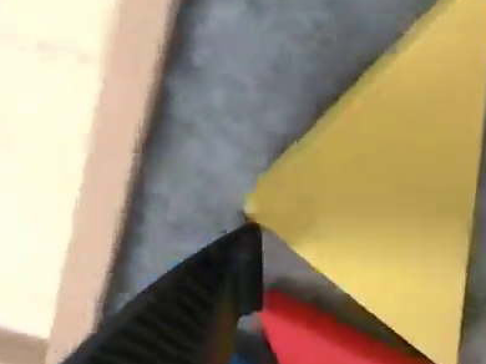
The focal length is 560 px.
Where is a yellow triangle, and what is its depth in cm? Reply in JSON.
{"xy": [369, 196], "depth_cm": 11.5}
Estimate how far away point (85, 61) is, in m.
0.114
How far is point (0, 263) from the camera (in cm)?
13.8
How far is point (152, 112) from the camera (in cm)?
12.3
